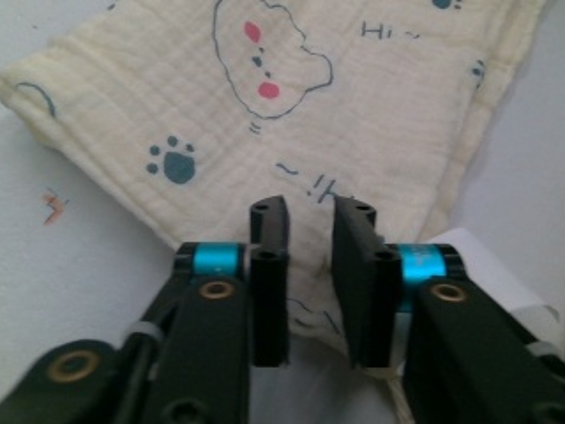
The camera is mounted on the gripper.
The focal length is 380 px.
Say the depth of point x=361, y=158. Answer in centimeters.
12

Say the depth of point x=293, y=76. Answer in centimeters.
15

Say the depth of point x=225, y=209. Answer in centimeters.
10

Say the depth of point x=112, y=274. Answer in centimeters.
11

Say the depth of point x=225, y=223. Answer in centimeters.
10

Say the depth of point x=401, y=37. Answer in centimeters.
17

